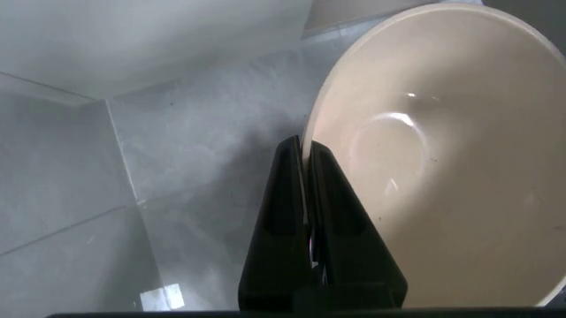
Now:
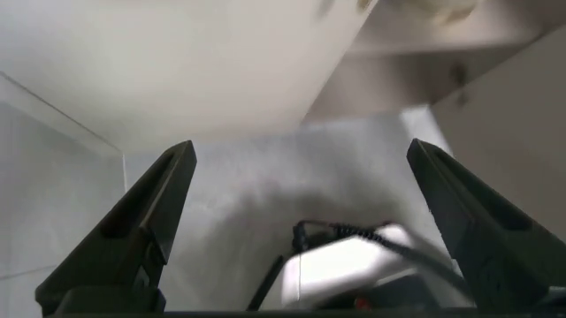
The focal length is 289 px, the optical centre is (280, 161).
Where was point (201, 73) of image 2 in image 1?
out of view
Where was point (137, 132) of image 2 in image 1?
[89, 77]
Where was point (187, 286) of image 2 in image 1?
[202, 232]
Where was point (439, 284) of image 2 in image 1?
hidden
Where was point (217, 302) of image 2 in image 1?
[235, 245]
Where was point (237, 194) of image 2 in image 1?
[240, 132]
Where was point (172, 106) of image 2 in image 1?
[106, 35]
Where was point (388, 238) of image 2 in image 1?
hidden
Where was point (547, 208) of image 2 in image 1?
out of view
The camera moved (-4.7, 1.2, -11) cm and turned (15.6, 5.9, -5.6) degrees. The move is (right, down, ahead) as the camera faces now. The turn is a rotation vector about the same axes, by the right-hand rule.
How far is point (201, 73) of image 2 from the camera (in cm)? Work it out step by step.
Same point in image 1: out of view, so can't triangulate
Depth by eye ≈ 35.3 cm
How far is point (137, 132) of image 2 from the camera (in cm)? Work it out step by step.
Same point in image 1: (89, 77)
Lens distortion: small
Without the rotation = (89, 77) rotated by (-15.6, -5.9, 5.6) degrees = (60, 135)
Shift in x = 60 - 137 = -77 px
Pixels from centre = 60 - 280 = -220 px
Depth = (focal length * move right - pixels from centre * move ahead) / shift = (289 * (-4.7) - (-220) * (-11)) / (-77) = (-1358.3 - 2420) / (-77) = -3778.3 / (-77) = 49.1 cm
